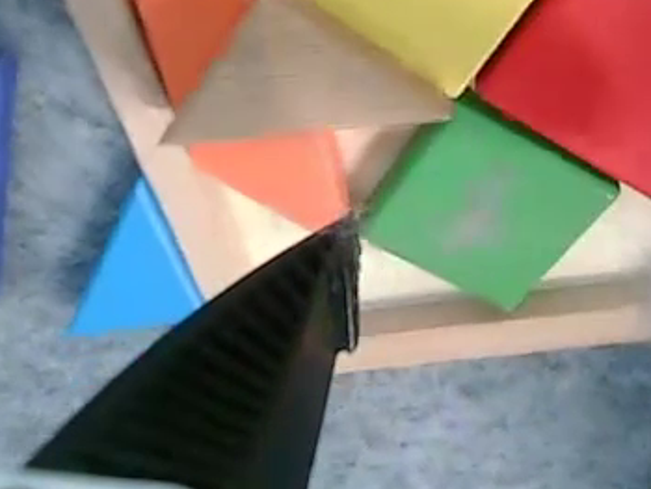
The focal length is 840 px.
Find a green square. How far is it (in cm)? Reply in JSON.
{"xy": [480, 203], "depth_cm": 14.9}
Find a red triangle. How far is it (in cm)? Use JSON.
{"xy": [650, 60], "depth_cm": 13.2}
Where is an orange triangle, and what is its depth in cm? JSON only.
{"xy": [291, 171], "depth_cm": 15.1}
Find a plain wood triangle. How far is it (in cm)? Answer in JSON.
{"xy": [294, 73], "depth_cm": 12.6}
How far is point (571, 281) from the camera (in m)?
0.167
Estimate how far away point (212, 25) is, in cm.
13.6
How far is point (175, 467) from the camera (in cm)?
8.4
